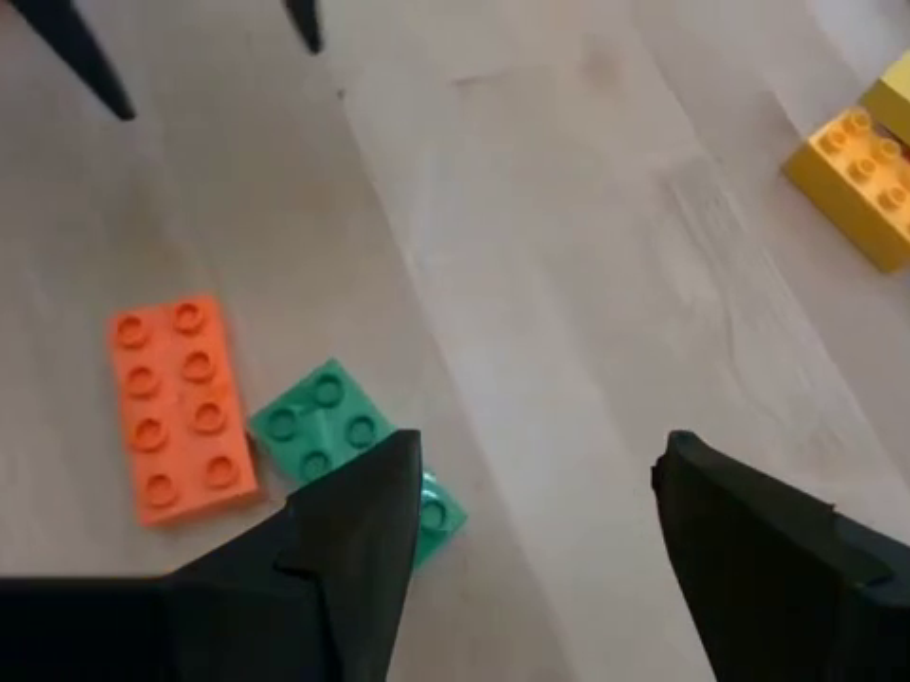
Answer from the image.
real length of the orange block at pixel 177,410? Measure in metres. Approximately 0.064 m.
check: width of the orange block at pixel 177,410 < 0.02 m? No.
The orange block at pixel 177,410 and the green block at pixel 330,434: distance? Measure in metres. Approximately 0.044 m.
